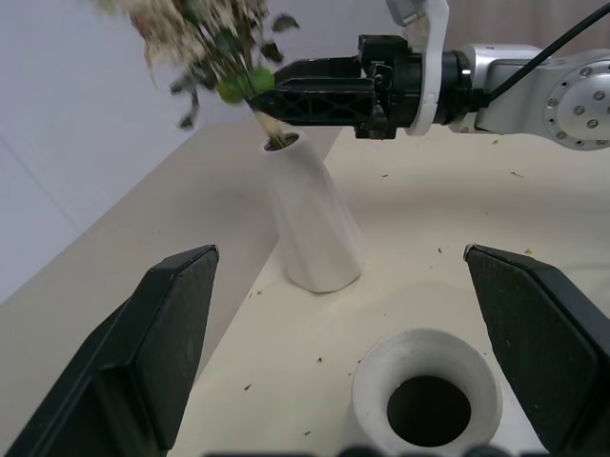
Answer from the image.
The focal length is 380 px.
Q1. Does pixel (54, 195) or pixel (541, 274) sit farther from the camera?
A1. Pixel (54, 195)

Q2. Does pixel (26, 149) or pixel (422, 241) sit farther from the camera?
A2. Pixel (26, 149)

Q3. Does pixel (356, 98) or pixel (298, 202) sit farther from the camera?
A3. Pixel (298, 202)

Q4. What is the depth value of pixel (150, 49)? (in metres)
A4. Approximately 0.225 m

Q5. Between pixel (422, 241) and pixel (26, 149), what's the distance? (in metres)
A5. Approximately 0.564 m

